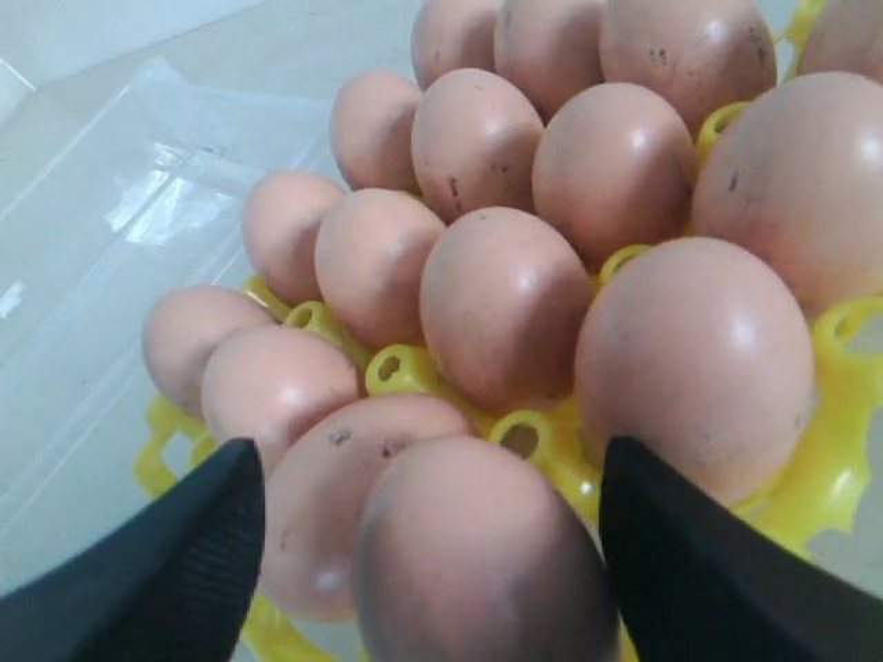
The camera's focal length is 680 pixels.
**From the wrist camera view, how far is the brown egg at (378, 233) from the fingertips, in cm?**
8 centimeters

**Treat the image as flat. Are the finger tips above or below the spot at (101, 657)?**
above

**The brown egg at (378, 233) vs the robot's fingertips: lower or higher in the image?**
higher

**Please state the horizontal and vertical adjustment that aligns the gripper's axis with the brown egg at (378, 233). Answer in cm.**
left by 1 centimeter / up by 3 centimeters

